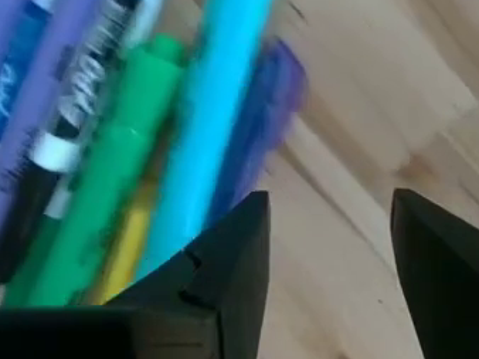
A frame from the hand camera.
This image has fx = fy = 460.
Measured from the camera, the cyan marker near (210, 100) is 13.4 cm away.
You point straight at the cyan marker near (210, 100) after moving 3.4 cm to the left and 1.7 cm up.
